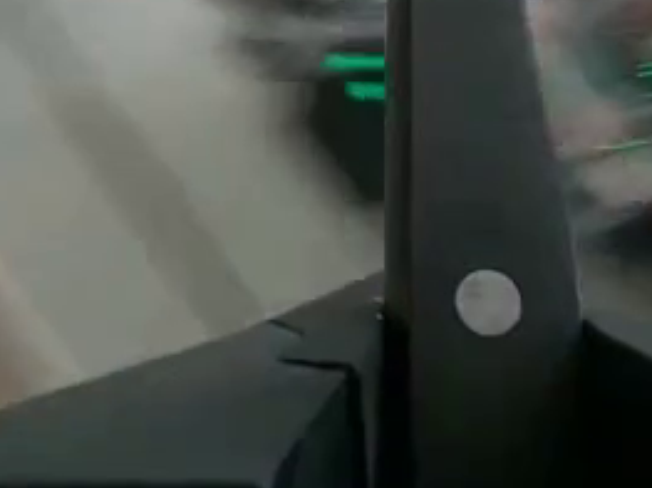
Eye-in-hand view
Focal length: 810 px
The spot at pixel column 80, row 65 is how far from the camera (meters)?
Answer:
2.327 meters
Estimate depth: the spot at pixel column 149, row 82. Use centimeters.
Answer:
255.9 centimeters
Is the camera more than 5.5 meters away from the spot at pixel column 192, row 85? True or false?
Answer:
false
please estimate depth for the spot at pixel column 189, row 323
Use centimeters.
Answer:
206.4 centimeters
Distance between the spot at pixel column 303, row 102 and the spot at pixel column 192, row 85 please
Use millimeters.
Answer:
431 millimeters
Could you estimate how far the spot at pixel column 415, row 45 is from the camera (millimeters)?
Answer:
80 millimeters
